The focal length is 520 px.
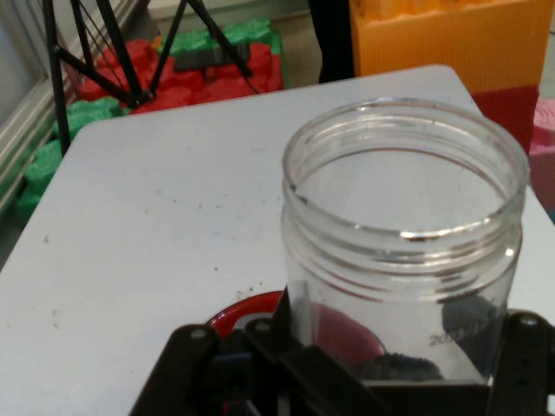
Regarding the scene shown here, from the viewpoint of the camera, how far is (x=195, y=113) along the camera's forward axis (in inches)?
32.31

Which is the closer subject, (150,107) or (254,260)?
(254,260)

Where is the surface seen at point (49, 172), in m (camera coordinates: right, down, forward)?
(-0.373, -0.060, 0.868)

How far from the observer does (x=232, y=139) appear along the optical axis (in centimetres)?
74.0

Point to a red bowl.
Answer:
(247, 310)

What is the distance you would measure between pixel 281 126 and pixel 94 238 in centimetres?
29.6

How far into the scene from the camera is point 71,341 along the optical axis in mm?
500

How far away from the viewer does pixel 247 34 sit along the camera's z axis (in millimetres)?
1183

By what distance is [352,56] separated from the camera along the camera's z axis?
3.394 ft

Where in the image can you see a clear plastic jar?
(403, 251)

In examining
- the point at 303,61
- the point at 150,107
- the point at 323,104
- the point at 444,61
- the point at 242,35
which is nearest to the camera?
the point at 323,104

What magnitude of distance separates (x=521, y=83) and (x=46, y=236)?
0.772m

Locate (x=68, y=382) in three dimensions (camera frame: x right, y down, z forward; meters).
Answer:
(-0.183, 0.153, 0.464)

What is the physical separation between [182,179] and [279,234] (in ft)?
0.606

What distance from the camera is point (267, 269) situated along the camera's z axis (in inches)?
20.79

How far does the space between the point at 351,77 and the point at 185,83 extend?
334mm

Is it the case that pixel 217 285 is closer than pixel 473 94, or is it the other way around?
pixel 217 285

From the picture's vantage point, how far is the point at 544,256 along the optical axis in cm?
47.8

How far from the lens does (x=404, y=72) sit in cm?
80.5
